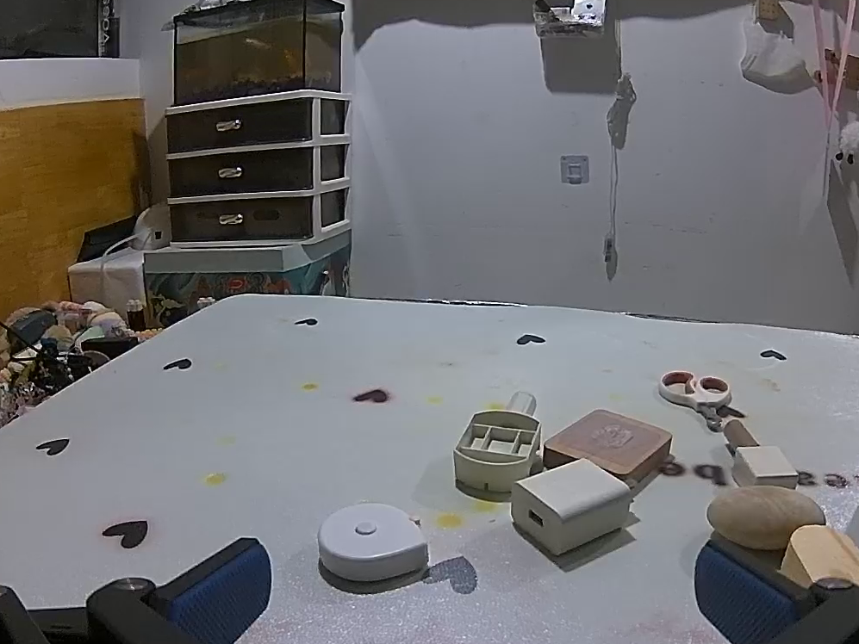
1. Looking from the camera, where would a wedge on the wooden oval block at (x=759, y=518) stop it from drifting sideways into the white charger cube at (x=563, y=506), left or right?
left
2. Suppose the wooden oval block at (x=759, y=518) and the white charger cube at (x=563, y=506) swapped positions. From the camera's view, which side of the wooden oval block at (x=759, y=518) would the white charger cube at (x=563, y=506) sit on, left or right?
right
